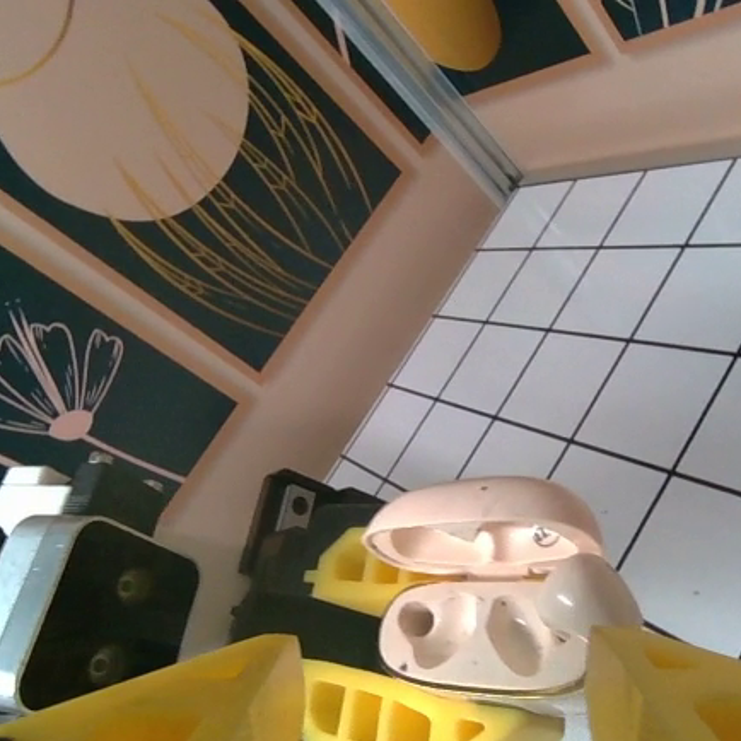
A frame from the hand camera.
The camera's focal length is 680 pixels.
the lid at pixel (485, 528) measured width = 2 centimetres.
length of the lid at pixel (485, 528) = 5 centimetres.
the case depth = 13 centimetres.
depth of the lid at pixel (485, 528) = 14 centimetres.
